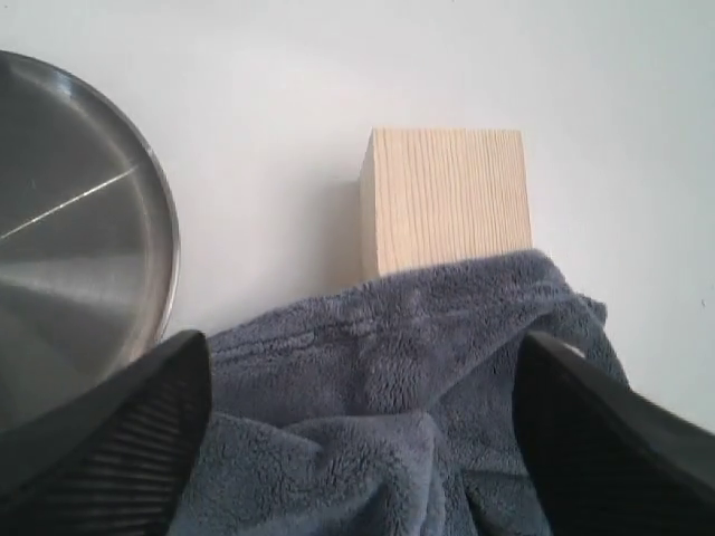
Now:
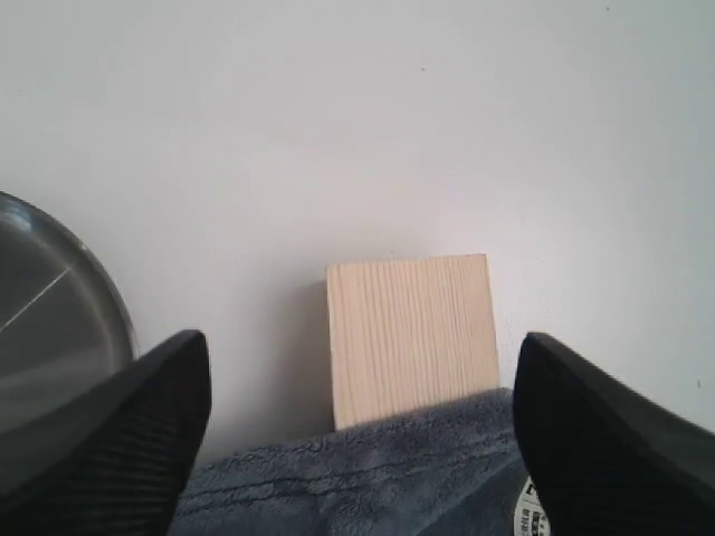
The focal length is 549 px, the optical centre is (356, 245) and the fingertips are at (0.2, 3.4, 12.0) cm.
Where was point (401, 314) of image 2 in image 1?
[441, 177]
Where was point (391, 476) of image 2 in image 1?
[431, 315]
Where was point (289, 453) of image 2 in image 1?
[331, 300]
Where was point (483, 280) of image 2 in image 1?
[517, 155]
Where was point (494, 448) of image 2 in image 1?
[528, 296]
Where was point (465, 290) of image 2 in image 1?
[501, 162]
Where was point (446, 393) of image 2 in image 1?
[482, 251]
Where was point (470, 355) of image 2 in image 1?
[505, 220]
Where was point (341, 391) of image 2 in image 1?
[384, 242]
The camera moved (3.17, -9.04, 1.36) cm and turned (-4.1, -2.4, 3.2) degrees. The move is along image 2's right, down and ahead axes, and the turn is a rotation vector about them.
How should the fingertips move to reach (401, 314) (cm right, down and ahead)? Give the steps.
Match in image 1: (441, 177)
Lens distortion: small
Without the rotation = (441, 177) rotated by (4.1, 2.4, -3.2) degrees = (461, 131)
Disparity in y = 131 - 314 = -183 px
Pixels from centre = 131 - 245 = -114 px
Depth = (focal length * move down - pixels from centre * move ahead) / disparity = (549 * (-9.04) - (-114) * 1.36) / (-183) = (-4962.96 - (-155.04)) / (-183) = -4807.92 / (-183) = 26.3 cm
Right of the camera = (x - centre x) * depth / focal length = (401 - 356) * 26.3 / 549 = 2.2 cm
Down from the camera = (y - centre y) * depth / focal length = (314 - 245) * 26.3 / 549 = 3.3 cm
From the fingertips = (right, down, depth) - fingertips = (2.2, 3.3, 26.3) - (0.2, 3.4, 12.0) = (2.0, -0.1, 14.3) cm
Between the fingers? no
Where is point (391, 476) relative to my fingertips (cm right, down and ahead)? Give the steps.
Match in image 1: (431, 315)
Lens distortion: small
Without the rotation = (431, 315) rotated by (4.1, 2.4, -3.2) degrees = (457, 271)
Disparity in y = 271 - 476 = -205 px
Pixels from centre = 271 - 245 = 26 px
Depth = (focal length * move down - pixels from centre * move ahead) / disparity = (549 * (-9.04) - 26 * 1.36) / (-205) = (-4962.96 - 35.36) / (-205) = -4998.32 / (-205) = 24.4 cm
Right of the camera = (x - centre x) * depth / focal length = (391 - 356) * 24.4 / 549 = 1.6 cm
Down from the camera = (y - centre y) * depth / focal length = (476 - 245) * 24.4 / 549 = 10.3 cm
From the fingertips = (right, down, depth) - fingertips = (1.6, 10.3, 24.4) - (0.2, 3.4, 12.0) = (1.4, 6.9, 12.4) cm
Between the fingers? no
